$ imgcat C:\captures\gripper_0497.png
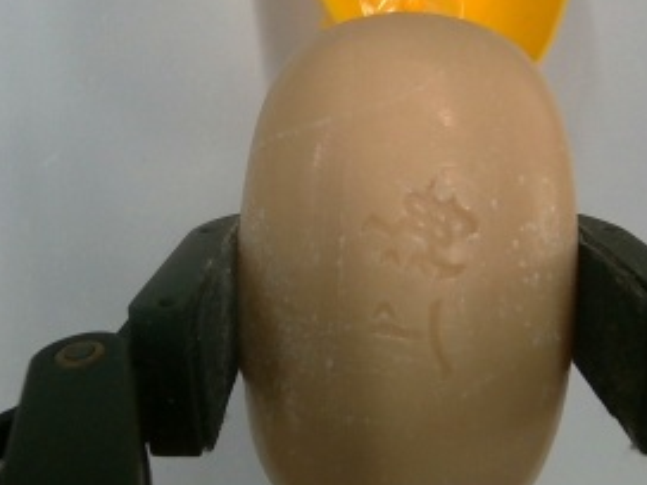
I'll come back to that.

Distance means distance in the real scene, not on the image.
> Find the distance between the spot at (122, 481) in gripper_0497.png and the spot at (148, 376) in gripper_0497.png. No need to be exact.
2 cm
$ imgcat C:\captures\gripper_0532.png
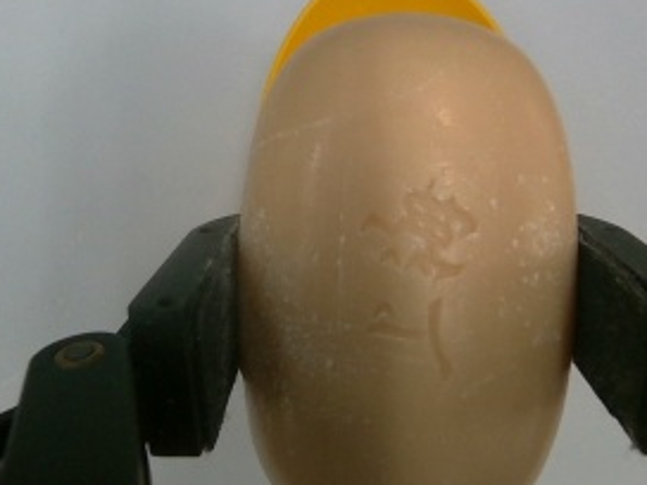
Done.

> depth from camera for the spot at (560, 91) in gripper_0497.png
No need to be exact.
18 cm
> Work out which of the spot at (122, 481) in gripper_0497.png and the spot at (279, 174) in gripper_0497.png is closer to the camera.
The spot at (122, 481) in gripper_0497.png
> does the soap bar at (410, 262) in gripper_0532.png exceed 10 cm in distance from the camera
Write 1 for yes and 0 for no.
0
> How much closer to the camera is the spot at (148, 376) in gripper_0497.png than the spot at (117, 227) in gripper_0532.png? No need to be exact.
11 cm
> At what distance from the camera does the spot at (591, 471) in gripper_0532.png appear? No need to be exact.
17 cm
